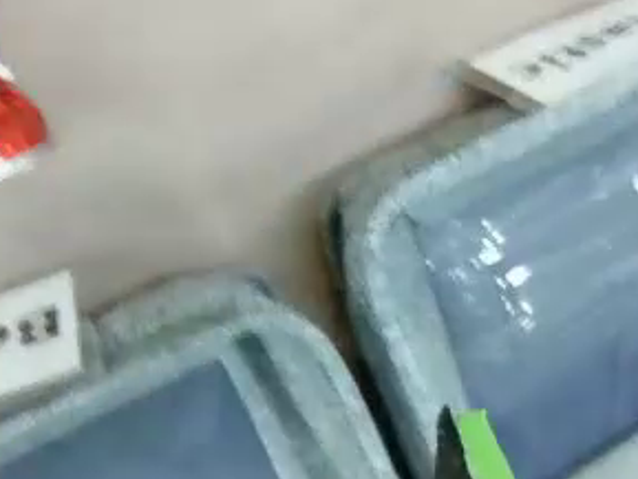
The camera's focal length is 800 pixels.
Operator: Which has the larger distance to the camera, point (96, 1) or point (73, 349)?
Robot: point (96, 1)
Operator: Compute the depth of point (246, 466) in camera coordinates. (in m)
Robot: 0.363
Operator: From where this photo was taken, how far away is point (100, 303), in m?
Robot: 0.342
